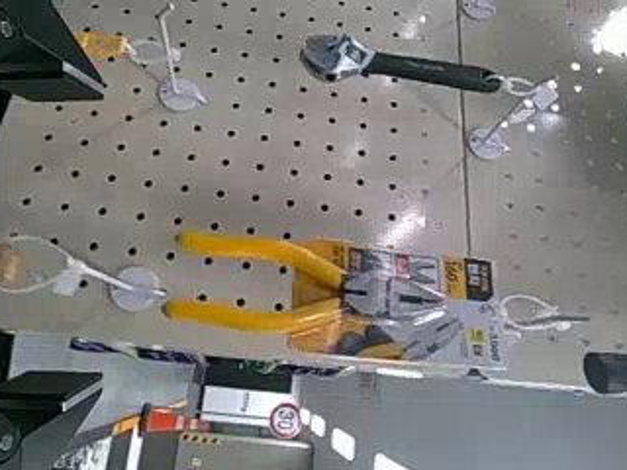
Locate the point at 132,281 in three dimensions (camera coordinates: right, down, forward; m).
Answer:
(-0.133, 0.034, 0.306)

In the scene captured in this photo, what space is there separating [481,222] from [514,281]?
0.186ft

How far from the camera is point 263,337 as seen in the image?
1.024ft

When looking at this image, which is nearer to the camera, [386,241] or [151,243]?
[151,243]

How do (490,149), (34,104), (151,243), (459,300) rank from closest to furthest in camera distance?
(459,300)
(151,243)
(34,104)
(490,149)

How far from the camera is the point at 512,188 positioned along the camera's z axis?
0.390 metres

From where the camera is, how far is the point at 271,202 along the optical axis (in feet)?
1.145

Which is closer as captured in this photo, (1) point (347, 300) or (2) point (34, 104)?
(1) point (347, 300)

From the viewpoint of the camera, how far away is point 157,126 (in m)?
0.356

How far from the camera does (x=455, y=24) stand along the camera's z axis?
45.1 cm

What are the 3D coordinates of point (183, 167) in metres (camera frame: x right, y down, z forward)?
(-0.108, -0.056, 0.348)

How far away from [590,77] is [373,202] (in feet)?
0.959

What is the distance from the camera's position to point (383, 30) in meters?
0.432

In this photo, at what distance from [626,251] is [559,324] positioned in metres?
0.185

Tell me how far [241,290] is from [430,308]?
0.142 m

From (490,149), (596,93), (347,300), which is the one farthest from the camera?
(596,93)

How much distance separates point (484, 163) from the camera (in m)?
0.396

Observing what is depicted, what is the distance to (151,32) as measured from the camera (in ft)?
1.277

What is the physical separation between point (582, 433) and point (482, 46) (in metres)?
0.795

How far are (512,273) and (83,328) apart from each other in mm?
340

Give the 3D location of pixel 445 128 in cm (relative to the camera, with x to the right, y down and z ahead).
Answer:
(12.4, -10.1, 40.2)

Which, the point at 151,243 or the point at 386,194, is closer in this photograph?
the point at 151,243

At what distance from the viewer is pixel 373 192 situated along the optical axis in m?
0.367
